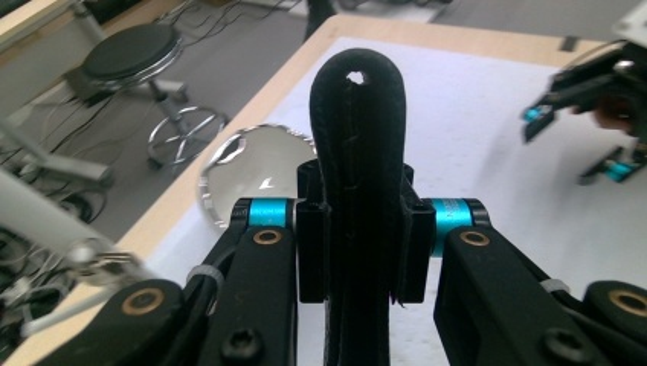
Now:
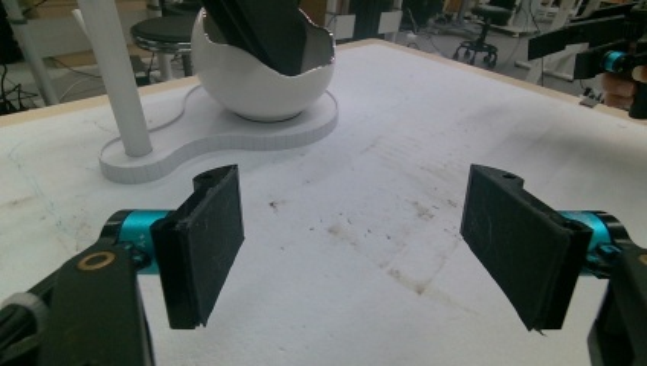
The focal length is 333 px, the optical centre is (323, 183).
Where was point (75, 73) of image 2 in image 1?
[40, 107]
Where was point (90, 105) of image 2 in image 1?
hidden
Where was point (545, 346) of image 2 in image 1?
out of view
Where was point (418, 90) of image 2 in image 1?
hidden
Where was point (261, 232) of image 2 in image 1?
out of view
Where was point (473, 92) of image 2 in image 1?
[454, 90]
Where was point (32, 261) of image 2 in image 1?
out of view
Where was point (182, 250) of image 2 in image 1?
on the gripper
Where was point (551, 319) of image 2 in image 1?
on the gripper
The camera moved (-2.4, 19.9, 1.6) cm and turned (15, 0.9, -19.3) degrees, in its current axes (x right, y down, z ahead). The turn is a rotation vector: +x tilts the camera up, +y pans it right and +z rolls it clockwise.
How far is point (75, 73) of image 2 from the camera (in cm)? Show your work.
In image 1: (40, 107)
Lens distortion: small
With the camera's turn undone = (40, 107) rotated by (-15, -0.9, 19.3) degrees = (73, 108)
Shift in y = 108 − 73 = 35 px
Pixels from centre = 108 − 183 = -75 px
Depth = (focal length × move down − pixels from centre × move ahead) ÷ shift = (333 × 19.9 − (-75) × 1.6) ÷ 35 = (6626.7 − (-120)) ÷ 35 = 6746.7 ÷ 35 = 192.8 cm
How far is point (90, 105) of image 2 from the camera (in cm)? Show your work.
In image 1: hidden, so can't triangulate
Depth ≈ 35.1 cm
